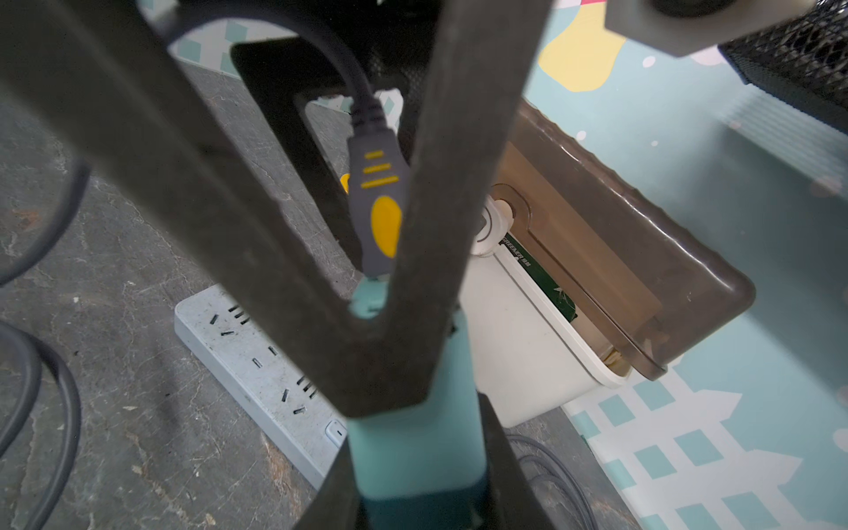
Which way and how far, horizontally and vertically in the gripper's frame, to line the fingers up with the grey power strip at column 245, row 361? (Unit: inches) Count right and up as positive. (-4.6, -2.4)
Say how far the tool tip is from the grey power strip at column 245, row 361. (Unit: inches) 6.2
